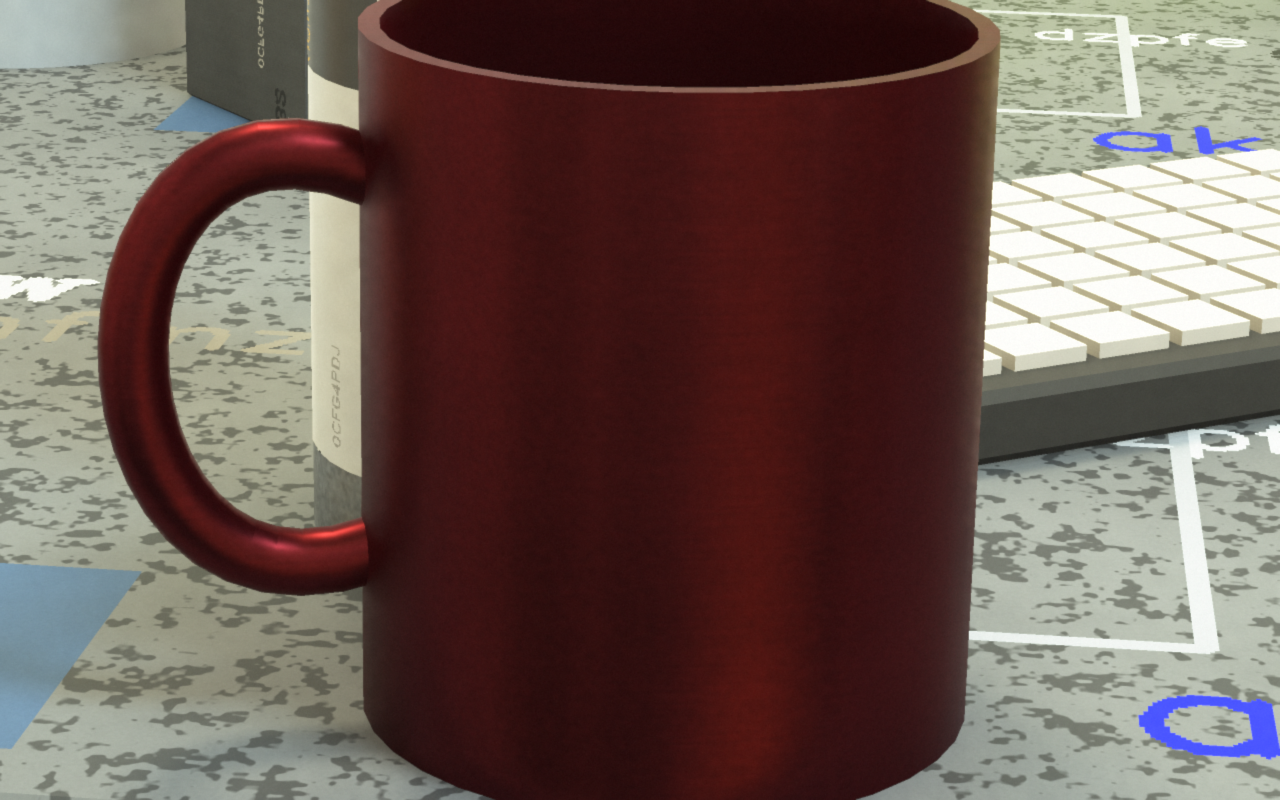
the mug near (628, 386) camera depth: 42.3 centimetres.
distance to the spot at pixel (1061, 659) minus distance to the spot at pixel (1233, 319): -11.9 centimetres.
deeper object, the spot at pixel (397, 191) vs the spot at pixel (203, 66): The spot at pixel (203, 66).
